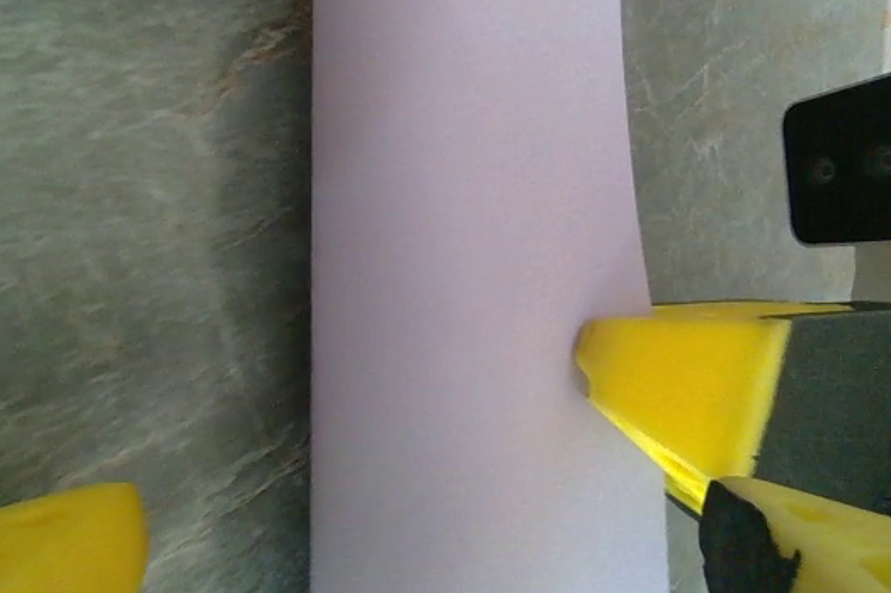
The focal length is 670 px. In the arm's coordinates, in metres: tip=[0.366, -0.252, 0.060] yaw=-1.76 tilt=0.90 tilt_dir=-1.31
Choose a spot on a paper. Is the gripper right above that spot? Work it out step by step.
Paper: at (488, 520)
Spot straight below the gripper: (234, 439)
Error right in the image: about 0.040 m
Error up in the image: about -0.023 m
Image right, in the arm's axes = (cos(yaw), sin(yaw)) = (cos(-1.76), sin(-1.76)) = (-0.188, -0.982)
Image up, in the arm's axes = (-sin(yaw), cos(yaw)) = (0.982, -0.188)
Move = error right * image right + error up * image up = 0.040 * (-0.188, -0.982) + (-0.023) * (0.982, -0.188) = (-0.030, -0.035) m
New position = tip + move = (0.366, -0.252) + (-0.030, -0.035) = (0.336, -0.287) m
Length of the move = sqrt((-0.030)^2 + (-0.035)^2) = 0.046 m
Lined up (within 0.02 m)? 0.046 >= 0.02, so no
